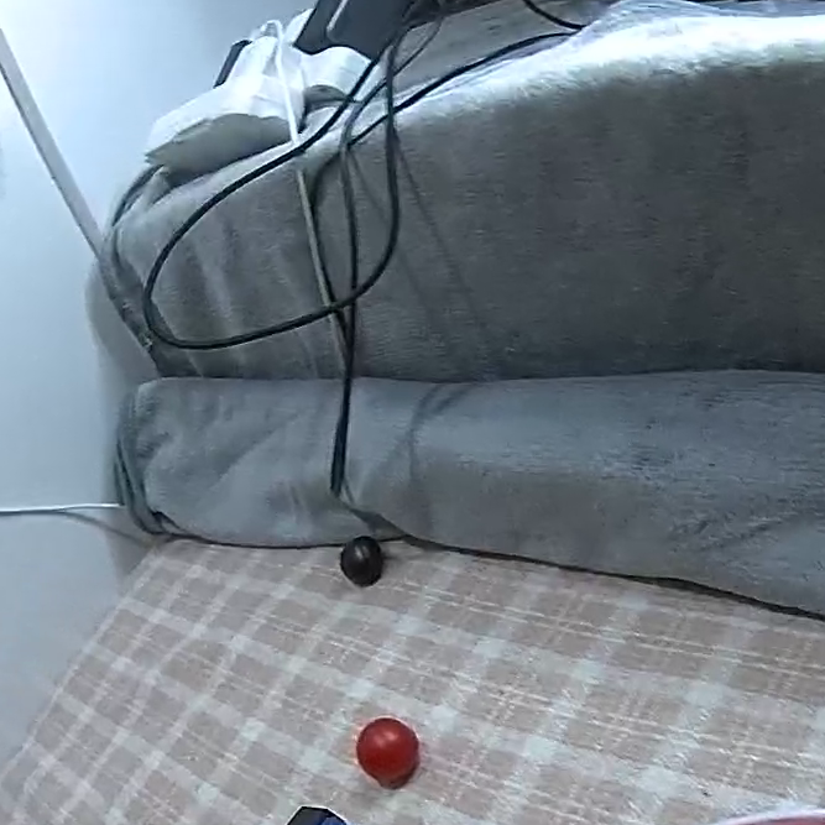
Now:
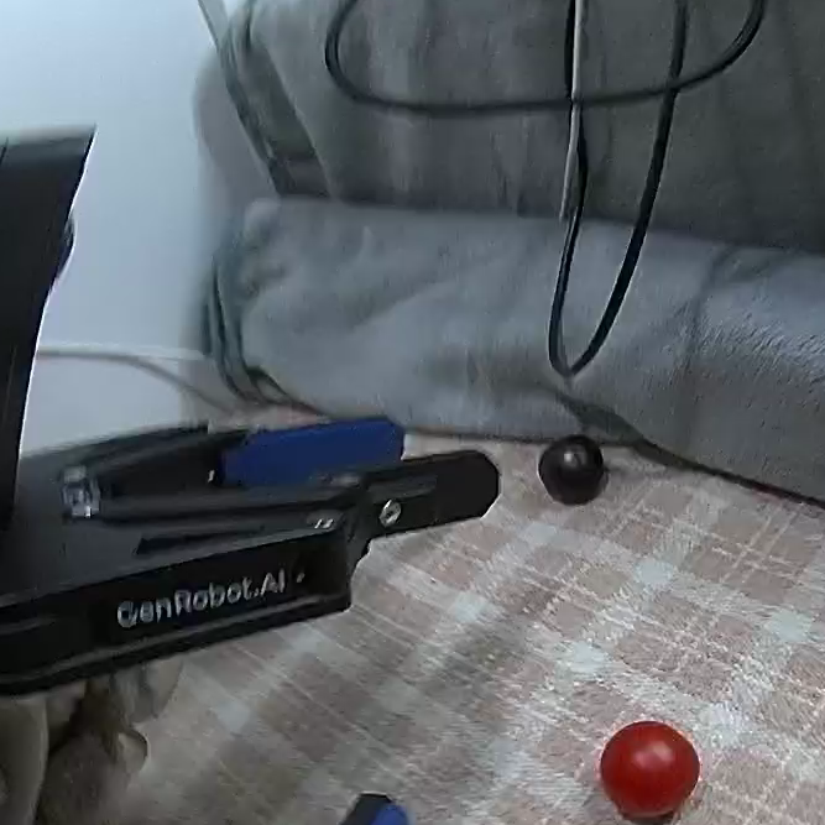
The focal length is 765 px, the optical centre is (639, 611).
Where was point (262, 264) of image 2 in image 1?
[152, 431]
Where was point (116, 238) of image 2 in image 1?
[44, 419]
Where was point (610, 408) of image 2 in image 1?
[379, 514]
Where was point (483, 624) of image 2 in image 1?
[303, 675]
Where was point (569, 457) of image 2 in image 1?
[358, 552]
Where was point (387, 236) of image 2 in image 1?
[234, 403]
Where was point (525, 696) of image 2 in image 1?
[326, 718]
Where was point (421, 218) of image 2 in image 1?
[255, 386]
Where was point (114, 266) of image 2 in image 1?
[44, 443]
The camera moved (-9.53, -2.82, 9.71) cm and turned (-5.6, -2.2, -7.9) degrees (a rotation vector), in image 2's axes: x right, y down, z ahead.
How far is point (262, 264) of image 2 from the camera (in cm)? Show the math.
In image 1: (152, 431)
Lens distortion: too large to triangulate
Estimated depth ≈ 31.5 cm
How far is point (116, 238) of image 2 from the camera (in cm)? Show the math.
In image 1: (44, 419)
Lens distortion: too large to triangulate
Estimated depth ≈ 28.2 cm
